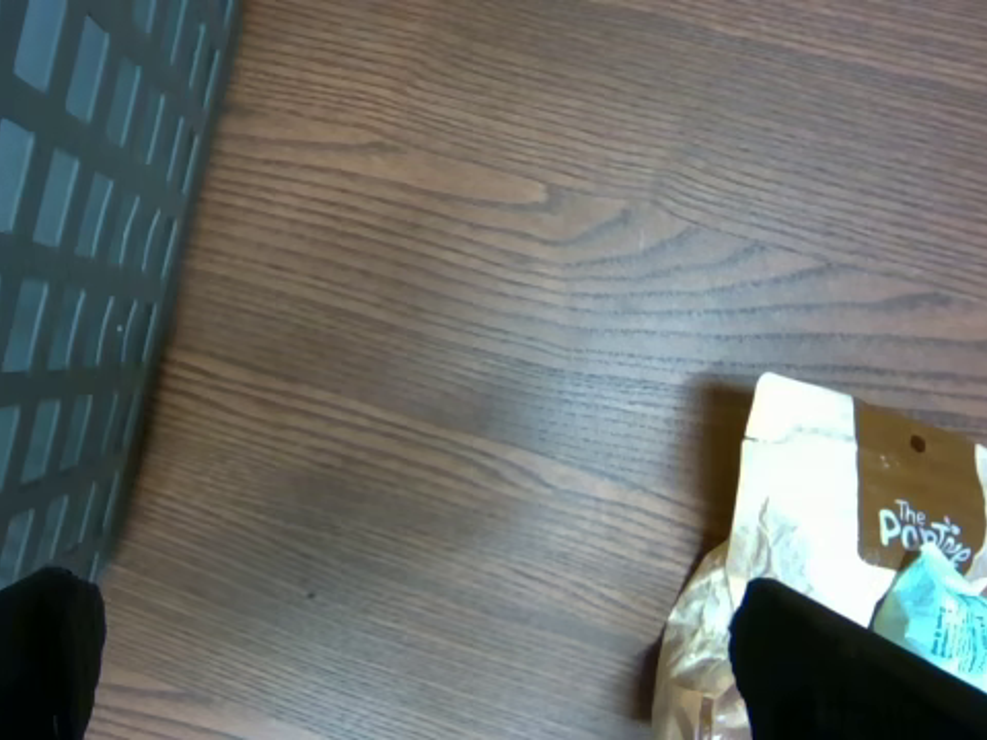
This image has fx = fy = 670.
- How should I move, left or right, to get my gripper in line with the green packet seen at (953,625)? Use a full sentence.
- With respect to the fingers, the green packet seen at (953,625) is located on the right.
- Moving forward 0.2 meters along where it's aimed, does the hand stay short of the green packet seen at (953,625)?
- No.
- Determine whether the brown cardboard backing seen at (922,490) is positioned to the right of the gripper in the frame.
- Yes.
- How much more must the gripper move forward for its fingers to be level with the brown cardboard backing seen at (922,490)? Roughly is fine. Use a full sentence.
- Only counting the approach direction, the brown cardboard backing seen at (922,490) is forward of the fingertip plane by 0.14 meters.
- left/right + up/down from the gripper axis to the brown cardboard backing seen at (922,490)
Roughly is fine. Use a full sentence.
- The alignment correction needed for the brown cardboard backing seen at (922,490) in the gripper frame is 0.20 meters right and 0.08 meters down.
